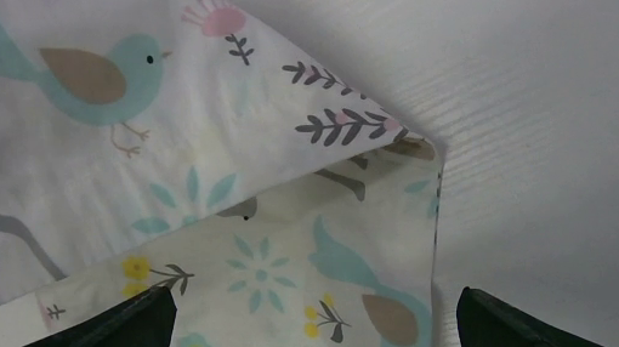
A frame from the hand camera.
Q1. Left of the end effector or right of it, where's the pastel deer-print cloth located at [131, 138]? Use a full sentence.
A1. With the gripper as reference, the pastel deer-print cloth located at [131, 138] sits to the left.

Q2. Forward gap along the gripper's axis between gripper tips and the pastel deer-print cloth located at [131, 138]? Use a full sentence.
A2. To be level with the pastel deer-print cloth located at [131, 138], the gripper must still advance 2.0 in.

